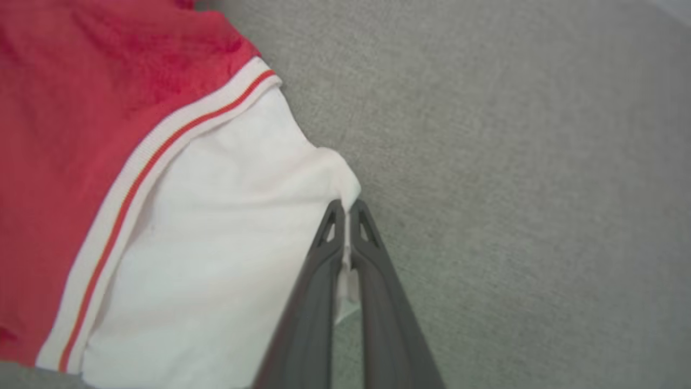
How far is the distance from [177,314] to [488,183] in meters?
0.159

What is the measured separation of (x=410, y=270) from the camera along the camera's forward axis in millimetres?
128

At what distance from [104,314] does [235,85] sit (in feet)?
0.374

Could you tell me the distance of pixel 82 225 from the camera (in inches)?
4.07

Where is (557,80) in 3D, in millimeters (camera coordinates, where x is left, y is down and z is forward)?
(-134, -70, 158)

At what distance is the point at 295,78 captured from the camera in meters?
0.137

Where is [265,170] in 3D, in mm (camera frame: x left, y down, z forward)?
(36, -10, 120)

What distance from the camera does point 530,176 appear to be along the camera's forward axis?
14.3 cm

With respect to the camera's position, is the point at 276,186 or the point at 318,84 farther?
the point at 318,84

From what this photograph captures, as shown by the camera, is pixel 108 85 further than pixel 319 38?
No

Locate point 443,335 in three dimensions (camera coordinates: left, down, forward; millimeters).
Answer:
(-49, 70, 126)

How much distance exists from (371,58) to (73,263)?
16.7 cm

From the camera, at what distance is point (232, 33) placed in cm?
12.8

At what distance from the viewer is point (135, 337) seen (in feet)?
0.335

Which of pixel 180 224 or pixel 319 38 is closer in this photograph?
pixel 180 224

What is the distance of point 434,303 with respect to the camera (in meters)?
0.127

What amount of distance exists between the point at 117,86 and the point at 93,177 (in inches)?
1.67

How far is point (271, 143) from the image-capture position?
0.408ft

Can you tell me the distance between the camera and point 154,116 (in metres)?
0.115

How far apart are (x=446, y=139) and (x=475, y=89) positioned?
0.037 metres

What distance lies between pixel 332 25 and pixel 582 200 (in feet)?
0.568
